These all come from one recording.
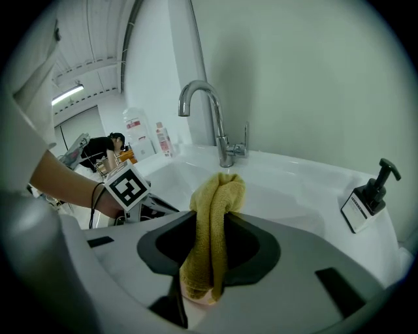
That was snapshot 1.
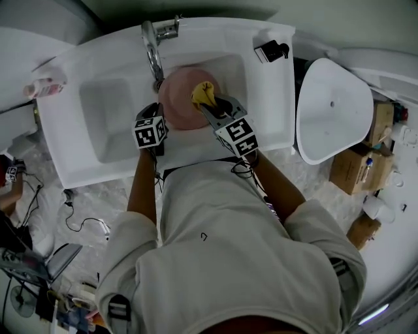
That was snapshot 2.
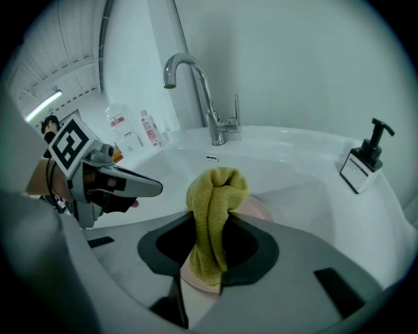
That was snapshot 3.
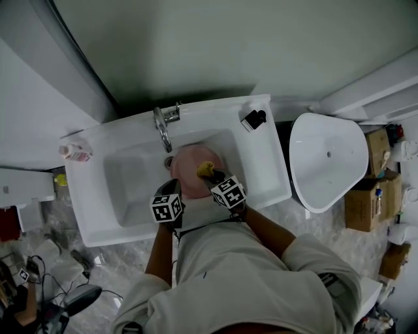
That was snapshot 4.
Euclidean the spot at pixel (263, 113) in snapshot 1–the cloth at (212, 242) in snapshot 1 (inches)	17.4
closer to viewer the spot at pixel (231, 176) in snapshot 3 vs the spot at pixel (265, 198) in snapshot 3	spot at pixel (231, 176) in snapshot 3
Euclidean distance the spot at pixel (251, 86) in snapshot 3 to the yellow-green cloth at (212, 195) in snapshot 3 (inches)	17.1
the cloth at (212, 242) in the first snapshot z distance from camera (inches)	3.2
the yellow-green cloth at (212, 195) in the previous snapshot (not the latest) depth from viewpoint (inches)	3.8
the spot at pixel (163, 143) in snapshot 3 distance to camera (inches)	19.9
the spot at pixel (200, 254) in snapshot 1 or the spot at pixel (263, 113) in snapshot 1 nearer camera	spot at pixel (200, 254) in snapshot 1
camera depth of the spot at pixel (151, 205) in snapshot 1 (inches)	7.3
